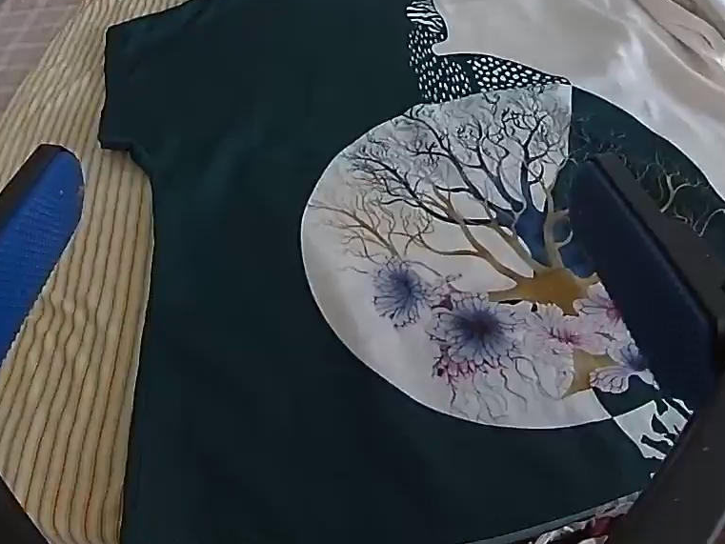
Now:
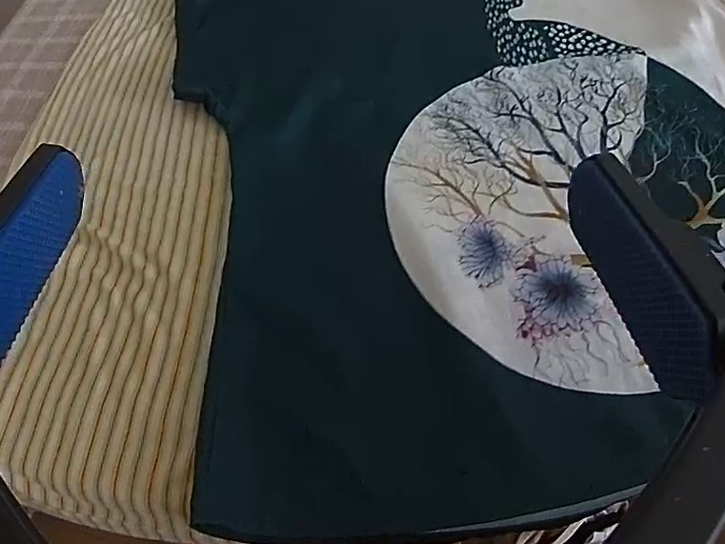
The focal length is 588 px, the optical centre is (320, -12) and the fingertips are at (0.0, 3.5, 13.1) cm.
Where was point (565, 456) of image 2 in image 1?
[486, 491]
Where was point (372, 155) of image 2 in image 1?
[291, 199]
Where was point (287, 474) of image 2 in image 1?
[209, 509]
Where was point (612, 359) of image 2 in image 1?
[531, 394]
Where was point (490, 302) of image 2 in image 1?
[405, 342]
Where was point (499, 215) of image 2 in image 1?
[415, 255]
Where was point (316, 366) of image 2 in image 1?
[235, 406]
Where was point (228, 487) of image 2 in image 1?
[156, 521]
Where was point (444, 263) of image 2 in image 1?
[359, 304]
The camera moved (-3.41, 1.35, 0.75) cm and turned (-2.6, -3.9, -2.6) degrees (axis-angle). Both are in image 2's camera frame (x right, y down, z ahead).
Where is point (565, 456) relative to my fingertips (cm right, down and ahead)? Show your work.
Same point in image 1: (486, 491)
Lens distortion: too large to triangulate
Depth ≈ 19.2 cm
Right of the camera ≈ 11.5 cm
Down from the camera ≈ 22.0 cm
Offset = (right, down, depth) - fingertips = (11.5, 22.0, 19.2) - (0.0, 3.5, 13.1) = (11.5, 18.5, 6.1) cm
Would closing now pinch that exact spot? no
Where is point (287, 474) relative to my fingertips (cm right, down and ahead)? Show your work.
Same point in image 1: (209, 509)
Lens distortion: too large to triangulate
Depth ≈ 20.0 cm
Right of the camera ≈ -1.5 cm
Down from the camera ≈ 22.3 cm
Offset = (right, down, depth) - fingertips = (-1.5, 22.3, 20.0) - (0.0, 3.5, 13.1) = (-1.5, 18.8, 6.9) cm
Would closing now pinch that exact spot? no
